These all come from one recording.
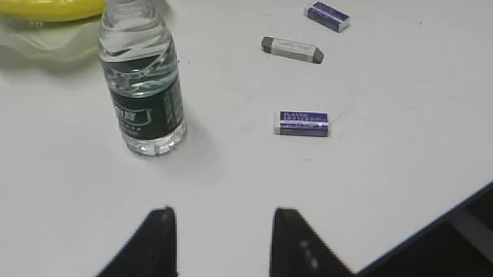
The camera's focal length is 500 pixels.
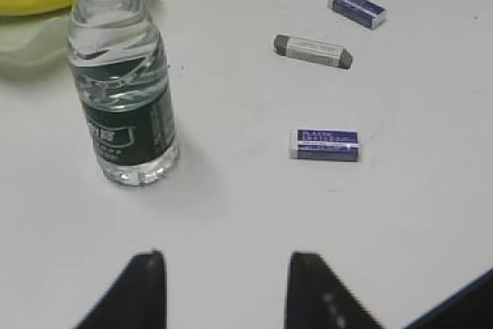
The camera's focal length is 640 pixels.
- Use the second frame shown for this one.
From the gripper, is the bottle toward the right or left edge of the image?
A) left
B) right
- A
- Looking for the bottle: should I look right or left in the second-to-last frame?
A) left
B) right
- A
